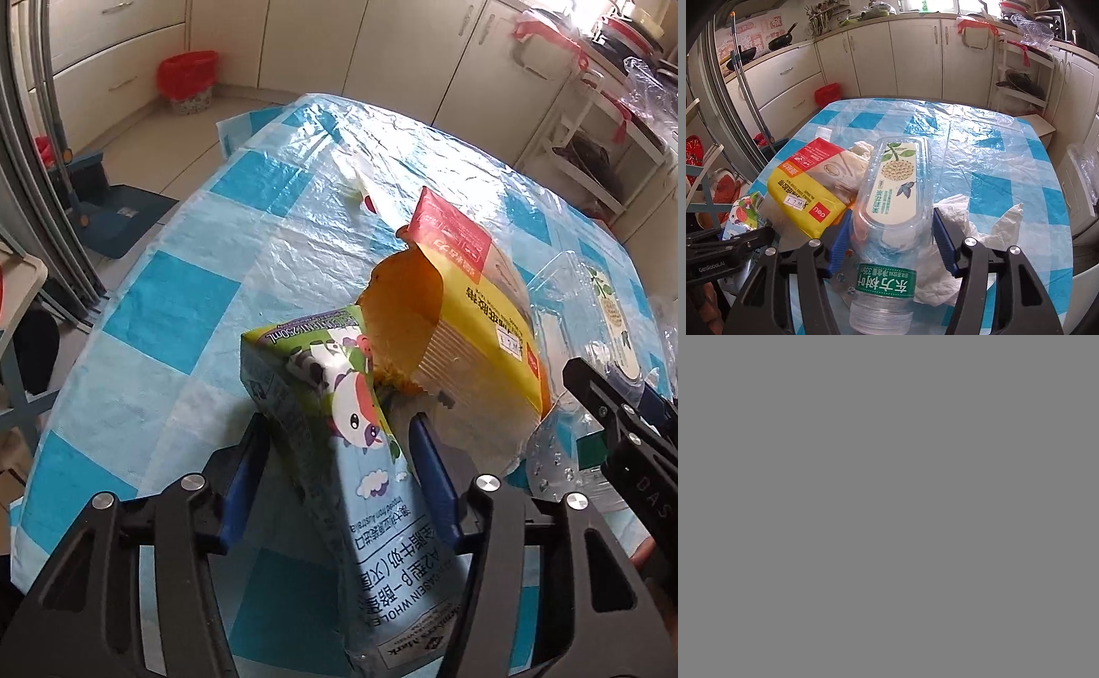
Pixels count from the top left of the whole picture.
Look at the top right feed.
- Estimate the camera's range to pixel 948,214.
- 11.2 centimetres
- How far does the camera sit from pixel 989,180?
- 16.5 centimetres
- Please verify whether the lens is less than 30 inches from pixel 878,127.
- Yep
